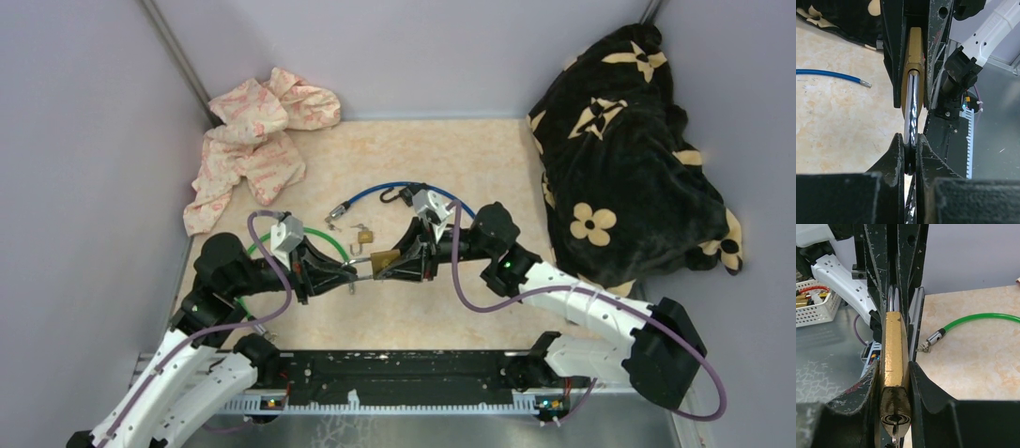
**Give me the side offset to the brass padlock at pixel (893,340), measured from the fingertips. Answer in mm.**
Left: 2 mm.

